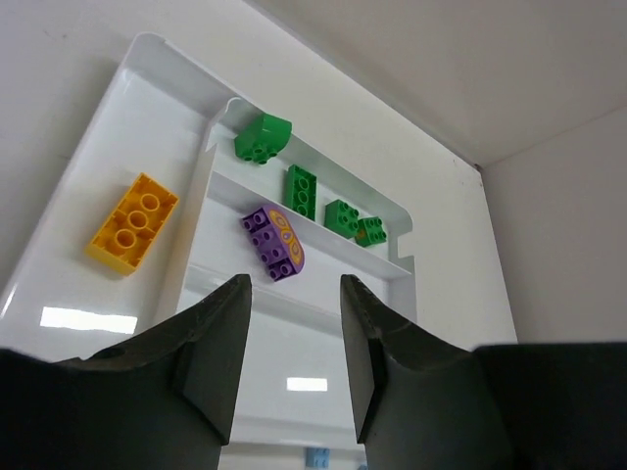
Q: Should the purple brick located at 272,237 be moved right in order to line up with the stationary gripper?
A: yes
Q: Which horizontal side of the green brick located at 340,215 does the robot's hand occupy in the photo?
A: left
Q: Hey, if I nudge the gripper 30 cm forward, are the fingertips going to end up past the purple brick located at 272,237?
A: yes
